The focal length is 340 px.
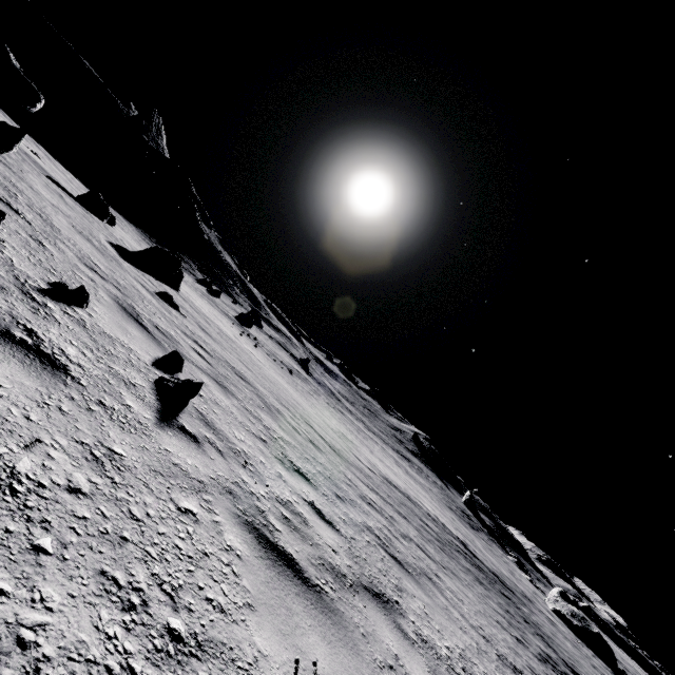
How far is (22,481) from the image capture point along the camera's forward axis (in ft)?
4.59

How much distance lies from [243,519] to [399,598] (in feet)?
9.34

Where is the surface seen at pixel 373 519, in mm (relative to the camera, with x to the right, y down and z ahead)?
(791, 3957, 7340)

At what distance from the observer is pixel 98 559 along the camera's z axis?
1.38 meters

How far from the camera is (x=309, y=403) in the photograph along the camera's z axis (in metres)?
19.6

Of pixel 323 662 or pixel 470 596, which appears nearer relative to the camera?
pixel 323 662

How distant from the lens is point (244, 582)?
2.03 metres

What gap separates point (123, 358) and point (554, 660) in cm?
1658

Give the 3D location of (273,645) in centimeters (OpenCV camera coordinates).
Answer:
(-34, 164, 179)

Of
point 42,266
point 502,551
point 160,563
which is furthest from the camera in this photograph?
point 502,551

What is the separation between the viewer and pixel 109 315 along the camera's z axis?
4.23 meters

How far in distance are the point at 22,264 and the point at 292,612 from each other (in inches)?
156

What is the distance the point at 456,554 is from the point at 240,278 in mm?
65099

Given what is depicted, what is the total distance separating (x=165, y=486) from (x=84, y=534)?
2.54ft

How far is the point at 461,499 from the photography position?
70938mm

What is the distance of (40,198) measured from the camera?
287 inches

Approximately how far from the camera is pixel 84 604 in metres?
1.19

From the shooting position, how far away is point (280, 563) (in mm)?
2564

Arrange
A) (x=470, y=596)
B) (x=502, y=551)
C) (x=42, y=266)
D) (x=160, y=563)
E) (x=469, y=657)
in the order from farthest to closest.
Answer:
(x=502, y=551)
(x=470, y=596)
(x=469, y=657)
(x=42, y=266)
(x=160, y=563)

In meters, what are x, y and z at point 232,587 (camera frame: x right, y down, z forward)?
(-0.59, 1.42, 1.91)

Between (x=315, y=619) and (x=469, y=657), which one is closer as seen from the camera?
(x=315, y=619)

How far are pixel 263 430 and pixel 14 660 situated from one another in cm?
501
